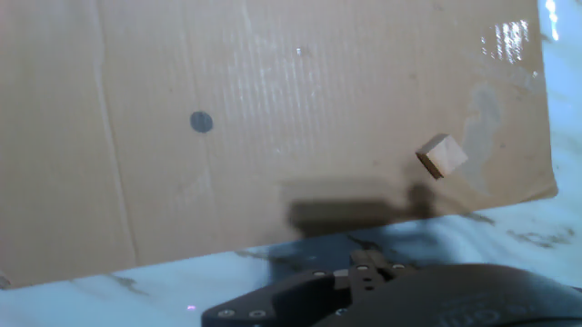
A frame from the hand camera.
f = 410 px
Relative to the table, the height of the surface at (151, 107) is 0.0cm.
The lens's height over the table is 41.4cm.
